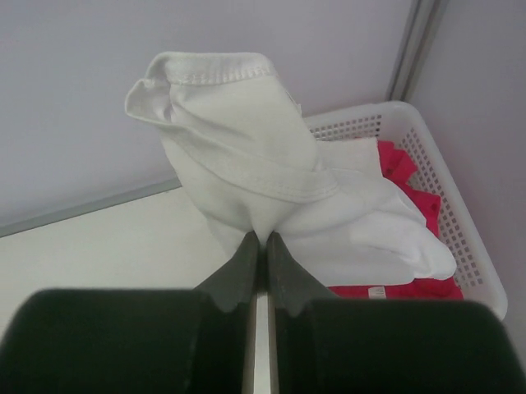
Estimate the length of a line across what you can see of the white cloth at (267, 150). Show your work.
Physical span ≈ 13.6 cm
Edges: (199, 54), (364, 284)
Apparent span = sqrt((364 - 199)^2 + (284 - 54)^2) = 283 px
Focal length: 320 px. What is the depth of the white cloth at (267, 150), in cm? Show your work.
Distance = focal length * physical span / apparent span = 320 * 13.6 / 283 = 15.4 cm
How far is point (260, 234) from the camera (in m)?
0.137
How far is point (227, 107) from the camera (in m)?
0.140
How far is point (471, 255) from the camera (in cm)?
43.0
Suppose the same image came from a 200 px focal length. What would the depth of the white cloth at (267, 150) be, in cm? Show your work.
Distance = focal length * physical span / apparent span = 200 * 13.6 / 283 = 9.6 cm
